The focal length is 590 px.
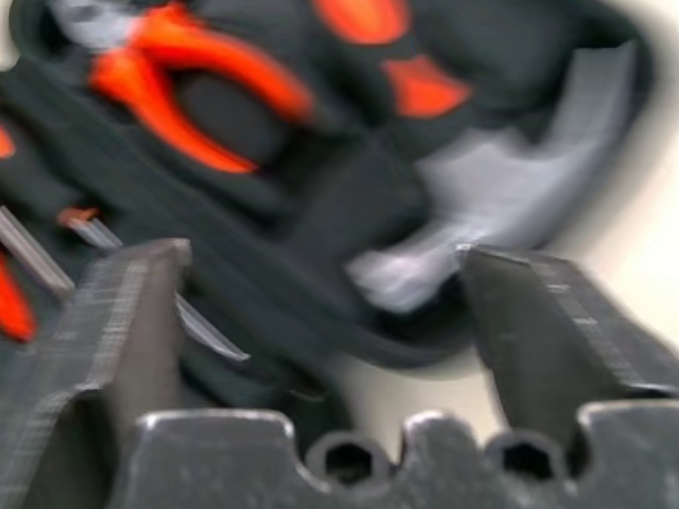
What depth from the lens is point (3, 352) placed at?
0.646 feet

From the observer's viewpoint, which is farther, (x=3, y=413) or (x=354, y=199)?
(x=354, y=199)

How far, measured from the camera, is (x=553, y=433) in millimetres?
77

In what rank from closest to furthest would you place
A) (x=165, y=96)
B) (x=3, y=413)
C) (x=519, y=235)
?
(x=3, y=413) < (x=519, y=235) < (x=165, y=96)

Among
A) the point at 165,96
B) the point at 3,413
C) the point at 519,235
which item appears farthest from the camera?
the point at 165,96

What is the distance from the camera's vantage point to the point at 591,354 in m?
0.07

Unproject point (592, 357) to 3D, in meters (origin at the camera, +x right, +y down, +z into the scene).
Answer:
(0.028, 0.011, 0.068)

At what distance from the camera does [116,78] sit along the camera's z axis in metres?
0.22

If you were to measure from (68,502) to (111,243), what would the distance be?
0.15m

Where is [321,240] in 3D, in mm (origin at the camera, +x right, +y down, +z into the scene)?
(-6, -5, 187)

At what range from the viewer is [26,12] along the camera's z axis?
0.770 ft

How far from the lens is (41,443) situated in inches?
2.34

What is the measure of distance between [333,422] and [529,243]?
0.256 feet

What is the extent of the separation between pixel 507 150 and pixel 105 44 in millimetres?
158

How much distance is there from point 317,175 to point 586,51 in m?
0.09

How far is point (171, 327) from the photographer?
0.303 feet

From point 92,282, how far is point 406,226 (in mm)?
124

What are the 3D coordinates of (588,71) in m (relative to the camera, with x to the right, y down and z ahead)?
(0.075, -0.056, 0.185)

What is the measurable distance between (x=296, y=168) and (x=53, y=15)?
0.435 ft

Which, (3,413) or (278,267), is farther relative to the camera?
(278,267)

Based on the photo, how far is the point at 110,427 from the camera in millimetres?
66

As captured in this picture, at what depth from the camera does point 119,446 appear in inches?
2.64

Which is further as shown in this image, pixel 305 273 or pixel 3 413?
pixel 305 273
